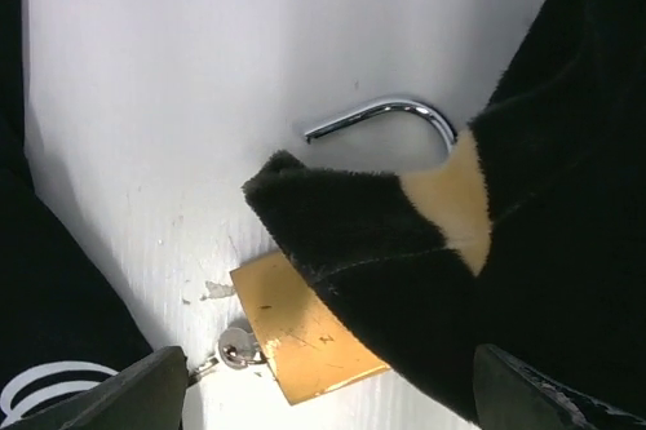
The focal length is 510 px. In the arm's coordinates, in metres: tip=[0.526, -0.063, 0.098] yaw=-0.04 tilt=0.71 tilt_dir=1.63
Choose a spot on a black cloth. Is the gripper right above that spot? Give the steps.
Black cloth: pixel (25, 327)
Where the gripper would land: (345, 300)
Error right in the picture ≈ -0.125 m
Error up in the picture ≈ -0.004 m
Picture right, in the arm's axes = (cos(yaw), sin(yaw)) = (cos(-0.04), sin(-0.04)) = (0.999, -0.040)
Picture up, in the arm's axes = (-sin(yaw), cos(yaw)) = (0.040, 0.999)
Move = error right × picture right + error up × picture up = -0.125 × (0.999, -0.040) + (-0.004) × (0.040, 0.999) = (-0.125, 0.001) m
Target = tip + move = (0.526, -0.063) + (-0.125, 0.001) = (0.401, -0.062) m
Length of the move = √((-0.125)² + 0.001²) = 0.125 m
Lined up (within 0.02 m)? 0.125 ≥ 0.02, so no
